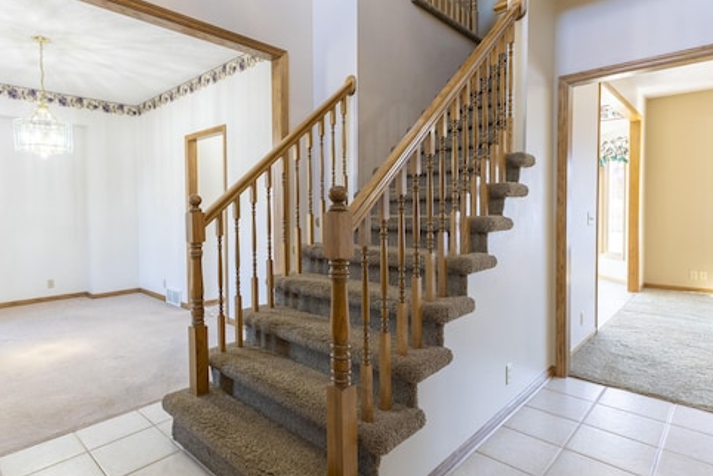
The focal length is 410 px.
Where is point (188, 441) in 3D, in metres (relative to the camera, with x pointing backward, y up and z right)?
(-2.03, -1.03, -0.86)

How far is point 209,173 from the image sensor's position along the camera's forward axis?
529 centimetres

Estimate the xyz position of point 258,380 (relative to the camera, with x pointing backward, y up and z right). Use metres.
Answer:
(-1.95, -0.68, -0.48)

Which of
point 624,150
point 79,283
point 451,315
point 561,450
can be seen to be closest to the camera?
point 451,315

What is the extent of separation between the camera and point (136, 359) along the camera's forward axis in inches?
126

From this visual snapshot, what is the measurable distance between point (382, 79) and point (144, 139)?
3895 mm

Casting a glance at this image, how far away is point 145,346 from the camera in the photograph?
138 inches

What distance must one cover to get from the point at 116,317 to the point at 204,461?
3184mm

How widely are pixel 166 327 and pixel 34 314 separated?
6.05 feet

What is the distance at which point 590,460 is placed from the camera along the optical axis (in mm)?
2155

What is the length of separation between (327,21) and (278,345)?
2382 millimetres

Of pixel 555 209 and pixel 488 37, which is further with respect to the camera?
pixel 555 209

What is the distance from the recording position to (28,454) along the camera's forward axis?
1968 millimetres

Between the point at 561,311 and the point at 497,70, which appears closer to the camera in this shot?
the point at 497,70

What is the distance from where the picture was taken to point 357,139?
301 cm

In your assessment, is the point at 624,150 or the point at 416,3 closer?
the point at 416,3

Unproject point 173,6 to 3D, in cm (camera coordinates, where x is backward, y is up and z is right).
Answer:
(-223, 134, -106)

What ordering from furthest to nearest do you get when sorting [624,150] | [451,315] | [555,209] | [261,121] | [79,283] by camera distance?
[624,150], [79,283], [261,121], [555,209], [451,315]

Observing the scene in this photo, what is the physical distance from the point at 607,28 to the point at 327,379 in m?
2.86

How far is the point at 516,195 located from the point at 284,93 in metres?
1.72

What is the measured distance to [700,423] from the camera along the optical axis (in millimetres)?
2553

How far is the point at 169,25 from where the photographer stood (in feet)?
7.45

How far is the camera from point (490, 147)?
8.07 ft
